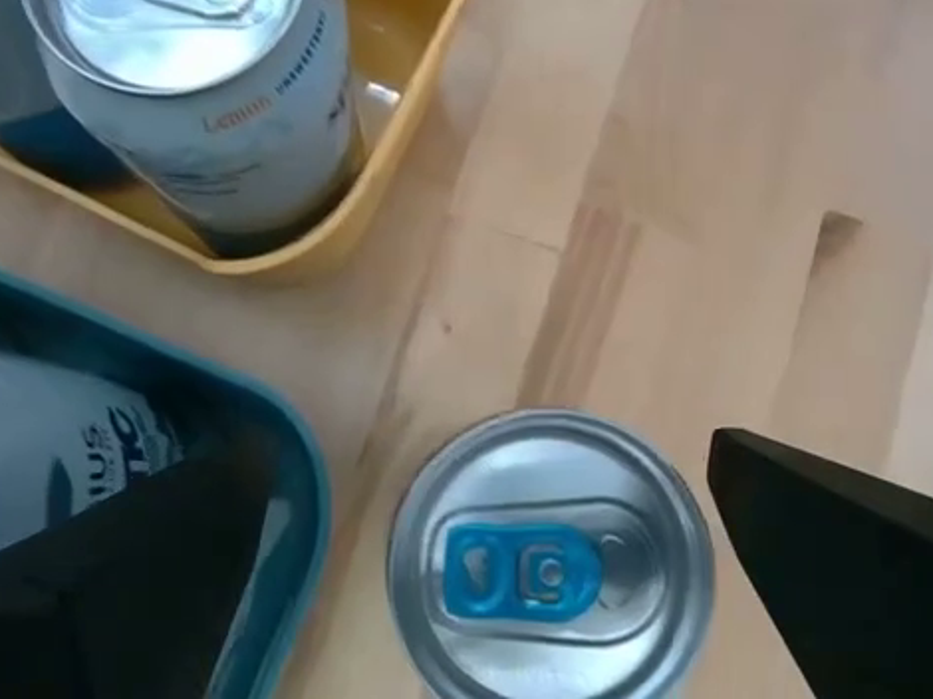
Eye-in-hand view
Q: image from the wrist: is it up or down to get on the yellow tray at x=401, y=14
[A] up
[B] down
A: A
Q: From the fingertips, how far forward (along the gripper axis) is the yellow tray at x=401, y=14?
[A] 7.3 inches
[B] 10.9 inches
[C] 16.4 inches
A: A
Q: teleop check: sideways distance from claw to the can at x=564, y=473?
A: right 0.4 inches
Q: How far to the left or right of where the gripper is pointing is the yellow tray at x=401, y=14?
[A] right 1.0 inches
[B] left 1.0 inches
A: B
Q: Give me the depth of the can at x=564, y=473.
[A] 4.3 inches
[B] 13.4 inches
[C] 7.6 inches
[D] 2.4 inches
A: A
